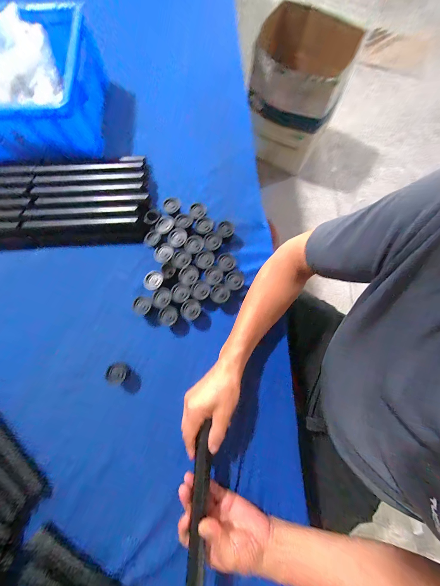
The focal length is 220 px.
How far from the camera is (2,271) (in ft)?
1.475

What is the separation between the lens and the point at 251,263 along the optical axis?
0.436 meters

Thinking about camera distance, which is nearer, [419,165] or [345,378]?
[345,378]

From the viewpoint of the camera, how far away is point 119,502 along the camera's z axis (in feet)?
1.208

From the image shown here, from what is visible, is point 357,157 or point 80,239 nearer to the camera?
point 80,239

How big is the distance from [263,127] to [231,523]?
133.0cm

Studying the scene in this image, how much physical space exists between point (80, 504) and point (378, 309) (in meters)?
0.551

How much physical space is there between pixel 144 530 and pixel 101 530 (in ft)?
0.232

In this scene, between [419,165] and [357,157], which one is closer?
[419,165]

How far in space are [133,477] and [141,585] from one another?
13.9cm

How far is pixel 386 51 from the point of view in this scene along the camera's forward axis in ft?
5.021

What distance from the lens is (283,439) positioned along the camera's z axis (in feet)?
1.366

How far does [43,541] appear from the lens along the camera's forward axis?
34.0cm

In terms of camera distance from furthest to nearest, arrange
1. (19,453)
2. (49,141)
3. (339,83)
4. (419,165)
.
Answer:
(419,165) > (339,83) > (49,141) > (19,453)

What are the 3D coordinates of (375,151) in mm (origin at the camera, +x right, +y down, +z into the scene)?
(977, -894, 1363)

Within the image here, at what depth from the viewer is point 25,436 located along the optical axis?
15.43 inches

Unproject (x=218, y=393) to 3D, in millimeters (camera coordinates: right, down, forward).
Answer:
(-2, 153, 329)

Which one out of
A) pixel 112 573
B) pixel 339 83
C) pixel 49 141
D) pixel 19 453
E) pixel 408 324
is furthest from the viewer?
pixel 339 83

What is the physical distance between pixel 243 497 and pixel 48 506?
0.323 meters

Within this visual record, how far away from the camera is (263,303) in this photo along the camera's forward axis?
366 millimetres

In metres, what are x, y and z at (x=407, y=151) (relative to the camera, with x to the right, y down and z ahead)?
(1.028, -0.773, 1.186)

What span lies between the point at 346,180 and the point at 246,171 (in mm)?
693

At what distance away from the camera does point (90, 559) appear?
0.342 meters
